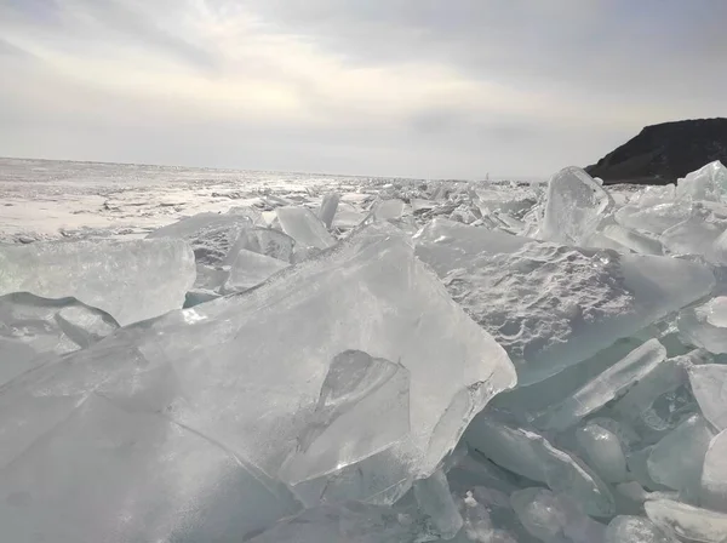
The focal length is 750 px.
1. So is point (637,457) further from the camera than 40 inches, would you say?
yes
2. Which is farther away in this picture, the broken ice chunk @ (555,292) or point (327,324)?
The broken ice chunk @ (555,292), I'd say.
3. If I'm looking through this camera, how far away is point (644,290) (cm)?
About 253.8 centimetres from the camera.
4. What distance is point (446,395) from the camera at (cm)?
Approximately 192.3 centimetres.
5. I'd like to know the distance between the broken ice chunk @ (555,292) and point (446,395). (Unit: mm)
Best guess: 810 millimetres.
